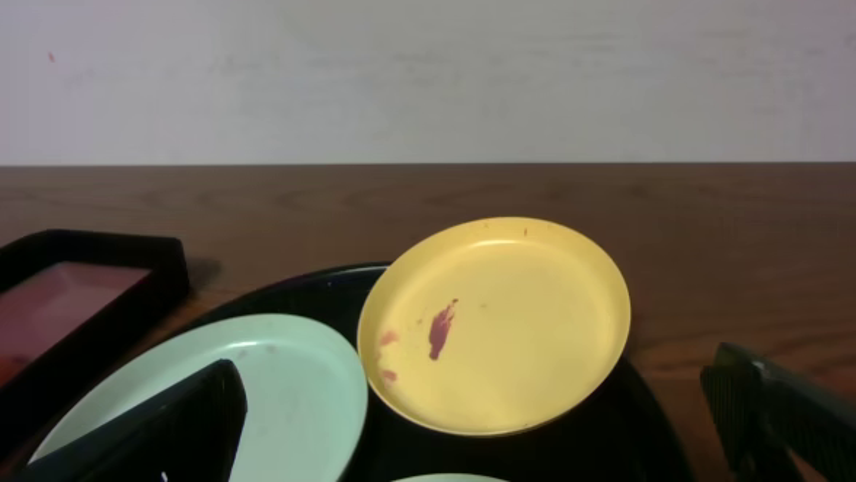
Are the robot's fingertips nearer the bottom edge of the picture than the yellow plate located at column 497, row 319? yes
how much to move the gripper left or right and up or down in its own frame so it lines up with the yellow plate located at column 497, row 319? right: 24mm / down: 132mm
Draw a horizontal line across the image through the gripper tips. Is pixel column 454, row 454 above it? no
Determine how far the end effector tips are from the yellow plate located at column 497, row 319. approx. 243mm
